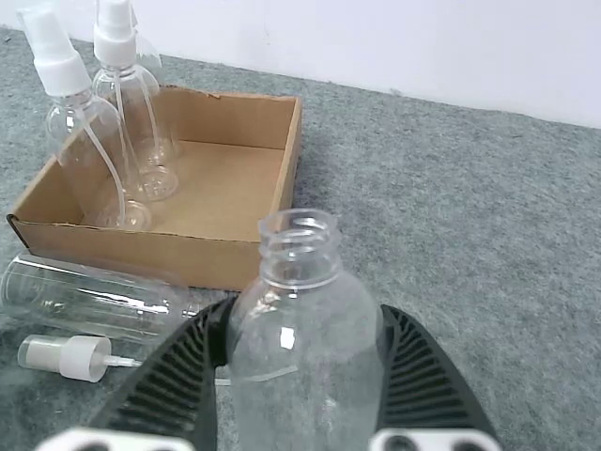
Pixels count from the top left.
[request] I want to know how far the spot at pixel (303, 411) is from the camera. Use a full sentence.
[reply] Seen from the camera, the spot at pixel (303, 411) lies at a depth of 4.5 inches.
[request] Checking: how far is the bottle @ (300, 339) from my camera right now? Use a full sentence.
[reply] In camera coordinates, the bottle @ (300, 339) has a depth of 4.4 inches.
[request] Work out how far the spot at pixel (23, 21) is from the camera's viewpoint. Use a full sentence.
[reply] The distance from the camera to the spot at pixel (23, 21) is 7.9 inches.
[request] So how far away from us is the spot at pixel (485, 106) in this picture? Use a full sentence.
[reply] The camera's distance to the spot at pixel (485, 106) comes out to 16.2 inches.
[request] What's the depth of the spot at pixel (333, 429) in this frame? Use a full sentence.
[reply] The depth of the spot at pixel (333, 429) is 4.5 inches.
[request] Which has more distance from the camera: the spot at pixel (309, 437) or the spot at pixel (561, 353)? Use a full sentence.
[reply] Of the pair the spot at pixel (561, 353) and the spot at pixel (309, 437), the one farther out is the spot at pixel (561, 353).
